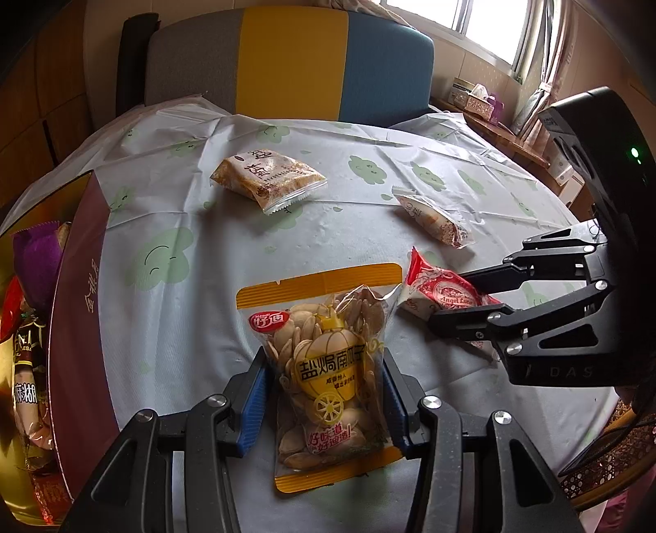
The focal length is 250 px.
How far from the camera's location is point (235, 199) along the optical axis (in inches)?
7.76

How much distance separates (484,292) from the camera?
151 mm

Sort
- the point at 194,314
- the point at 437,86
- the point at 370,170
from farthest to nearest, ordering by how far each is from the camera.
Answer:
the point at 437,86 → the point at 370,170 → the point at 194,314

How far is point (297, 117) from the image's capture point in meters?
0.760

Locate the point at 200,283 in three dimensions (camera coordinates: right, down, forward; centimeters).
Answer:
(-7.8, -0.2, 14.8)

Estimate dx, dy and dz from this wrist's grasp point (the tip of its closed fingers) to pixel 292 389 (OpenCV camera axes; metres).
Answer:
(-0.012, 0.007, -0.034)

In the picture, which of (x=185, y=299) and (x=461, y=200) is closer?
(x=185, y=299)

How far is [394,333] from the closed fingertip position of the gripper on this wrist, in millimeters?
44

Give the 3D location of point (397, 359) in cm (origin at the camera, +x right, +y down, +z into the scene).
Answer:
(4.2, 4.1, 13.2)

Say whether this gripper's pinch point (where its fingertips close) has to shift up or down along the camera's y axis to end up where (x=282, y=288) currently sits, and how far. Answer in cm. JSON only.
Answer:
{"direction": "up", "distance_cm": 3.4}

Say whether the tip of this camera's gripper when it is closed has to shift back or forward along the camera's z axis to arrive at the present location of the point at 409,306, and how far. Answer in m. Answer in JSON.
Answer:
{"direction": "forward", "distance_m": 0.020}

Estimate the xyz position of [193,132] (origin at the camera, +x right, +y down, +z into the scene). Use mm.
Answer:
(-192, -228, 287)

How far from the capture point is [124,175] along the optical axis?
21.9cm

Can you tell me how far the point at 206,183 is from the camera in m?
0.211

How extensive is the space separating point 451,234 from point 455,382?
12.4 cm

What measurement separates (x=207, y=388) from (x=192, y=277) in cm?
7.5

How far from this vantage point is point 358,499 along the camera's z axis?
3.31 inches

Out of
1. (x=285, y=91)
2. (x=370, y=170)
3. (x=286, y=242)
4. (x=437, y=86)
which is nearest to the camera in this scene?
(x=286, y=242)

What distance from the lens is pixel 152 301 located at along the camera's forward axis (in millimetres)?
133

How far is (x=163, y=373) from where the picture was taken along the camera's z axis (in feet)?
0.364

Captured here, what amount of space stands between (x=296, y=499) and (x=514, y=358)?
11.0 cm

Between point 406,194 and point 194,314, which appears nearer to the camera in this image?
point 194,314

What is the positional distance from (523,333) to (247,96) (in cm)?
96.4

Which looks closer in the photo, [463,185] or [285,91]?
[463,185]

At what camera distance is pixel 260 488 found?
83 mm

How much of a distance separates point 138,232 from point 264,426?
175 millimetres
